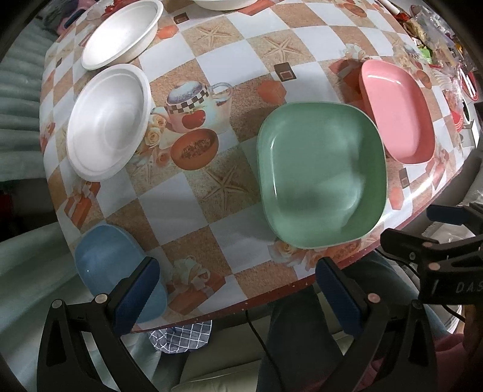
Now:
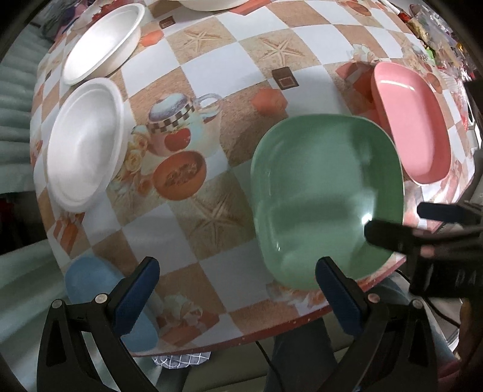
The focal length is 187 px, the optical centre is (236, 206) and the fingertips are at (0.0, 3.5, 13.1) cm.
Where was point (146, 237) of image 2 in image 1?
[161, 204]
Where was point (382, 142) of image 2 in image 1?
[367, 127]
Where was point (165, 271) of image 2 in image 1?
[177, 236]
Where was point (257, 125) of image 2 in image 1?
[261, 110]
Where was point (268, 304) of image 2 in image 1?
[270, 265]
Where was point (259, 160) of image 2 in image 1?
[263, 137]
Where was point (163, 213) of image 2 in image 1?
[179, 182]
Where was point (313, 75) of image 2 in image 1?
[309, 70]
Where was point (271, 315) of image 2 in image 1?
[272, 278]
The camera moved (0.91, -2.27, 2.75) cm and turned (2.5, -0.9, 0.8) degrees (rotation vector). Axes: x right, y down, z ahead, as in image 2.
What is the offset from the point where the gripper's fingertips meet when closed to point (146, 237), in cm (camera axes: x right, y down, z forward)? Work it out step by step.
Match in image 1: (161, 204)
Lens distortion: too large to triangulate
Depth ≈ 16.2 cm
Right of the camera ≈ -8.7 cm
Down from the camera ≈ 3.0 cm
From the fingertips = (right, down, depth) - fingertips = (-8.7, 3.0, 16.2) - (0.0, 3.5, 13.1) = (-8.7, -0.5, 3.1) cm
If I closed now, would that point be between the fingertips? no
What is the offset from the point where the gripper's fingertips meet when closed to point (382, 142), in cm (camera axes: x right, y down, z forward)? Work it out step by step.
Match in image 1: (367, 127)
Lens distortion: too large to triangulate
Depth ≈ 12.2 cm
Right of the camera ≈ 13.2 cm
Down from the camera ≈ -5.8 cm
From the fingertips = (right, down, depth) - fingertips = (13.2, -5.8, 12.2) - (0.0, 3.5, 13.1) = (13.2, -9.3, -0.9) cm
If I closed now, would that point be between the fingertips? no
